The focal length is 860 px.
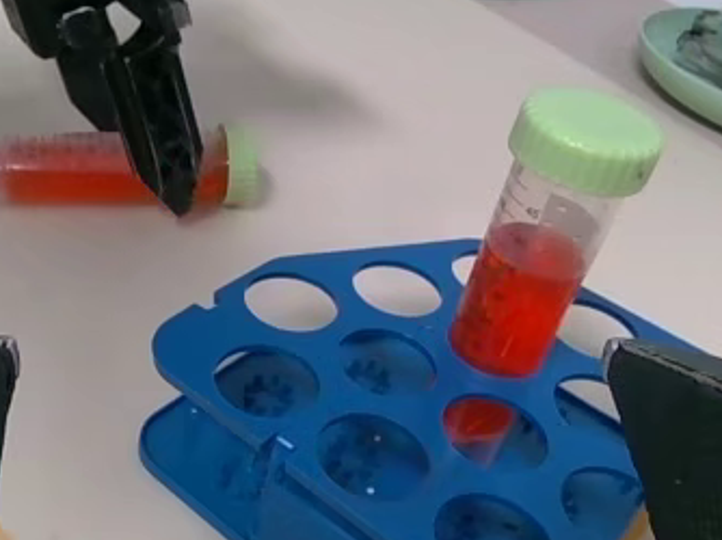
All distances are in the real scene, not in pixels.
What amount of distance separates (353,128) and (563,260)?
231 millimetres

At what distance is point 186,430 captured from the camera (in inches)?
10.11

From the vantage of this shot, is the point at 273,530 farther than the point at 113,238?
No

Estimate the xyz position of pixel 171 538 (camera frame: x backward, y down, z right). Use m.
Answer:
(-0.230, 0.075, -0.052)

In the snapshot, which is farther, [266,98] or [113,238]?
[266,98]

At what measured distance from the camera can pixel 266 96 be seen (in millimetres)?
444

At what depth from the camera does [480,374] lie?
24.5cm

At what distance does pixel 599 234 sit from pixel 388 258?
80 mm

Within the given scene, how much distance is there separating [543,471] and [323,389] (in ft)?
0.194

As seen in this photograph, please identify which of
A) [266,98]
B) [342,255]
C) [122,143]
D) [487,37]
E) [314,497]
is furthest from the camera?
[487,37]

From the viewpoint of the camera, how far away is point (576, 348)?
285mm

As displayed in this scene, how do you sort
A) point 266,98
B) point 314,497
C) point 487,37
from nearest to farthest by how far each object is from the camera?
point 314,497
point 266,98
point 487,37

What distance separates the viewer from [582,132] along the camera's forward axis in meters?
0.207

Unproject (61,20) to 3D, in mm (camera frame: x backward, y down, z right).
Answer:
(-289, -87, -104)

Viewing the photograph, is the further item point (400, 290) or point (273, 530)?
point (400, 290)

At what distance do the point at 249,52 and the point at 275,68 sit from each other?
23mm

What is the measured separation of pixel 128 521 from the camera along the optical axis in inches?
9.08

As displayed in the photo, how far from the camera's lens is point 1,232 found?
314 millimetres

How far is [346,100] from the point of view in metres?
0.462

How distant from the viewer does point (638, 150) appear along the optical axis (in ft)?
0.676

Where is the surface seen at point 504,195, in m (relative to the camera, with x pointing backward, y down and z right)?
(-0.224, -0.018, 0.036)

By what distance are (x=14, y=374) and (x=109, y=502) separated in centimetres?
15.8

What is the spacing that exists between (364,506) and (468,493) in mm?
27
